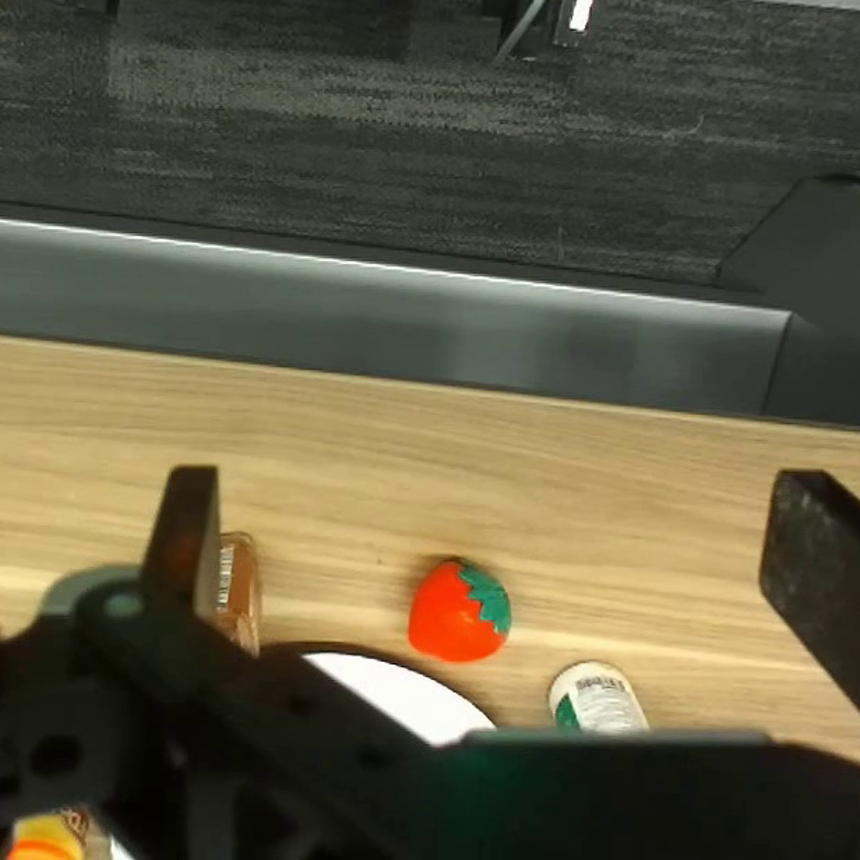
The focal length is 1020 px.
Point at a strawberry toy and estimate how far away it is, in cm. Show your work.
Position in the image: (457, 606)
Endpoints: (414, 597), (509, 629)
Span in pixels = √((509 - 414)² + (629 - 597)²) = 100 px
Physical span ≈ 4.6 cm
Distance from the camera = focal length · physical span / span in pixels = 1020 · 4.6 / 100 = 46.9 cm
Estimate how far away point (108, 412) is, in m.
0.475
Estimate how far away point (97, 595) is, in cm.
11.5
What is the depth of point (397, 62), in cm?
145.4
